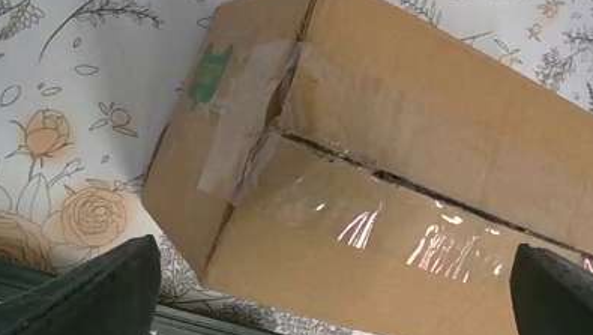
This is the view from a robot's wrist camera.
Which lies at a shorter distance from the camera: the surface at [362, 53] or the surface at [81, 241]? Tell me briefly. The surface at [362, 53].
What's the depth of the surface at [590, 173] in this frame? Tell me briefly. Around 222 mm.
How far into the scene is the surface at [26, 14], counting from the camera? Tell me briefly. Close to 262 mm.
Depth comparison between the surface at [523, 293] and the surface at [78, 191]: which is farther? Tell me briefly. The surface at [78, 191] is more distant.
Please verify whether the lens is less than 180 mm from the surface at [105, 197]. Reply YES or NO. NO.
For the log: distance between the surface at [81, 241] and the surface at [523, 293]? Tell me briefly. About 202 mm apart.
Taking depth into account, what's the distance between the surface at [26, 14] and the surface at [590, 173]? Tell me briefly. About 223 mm apart.
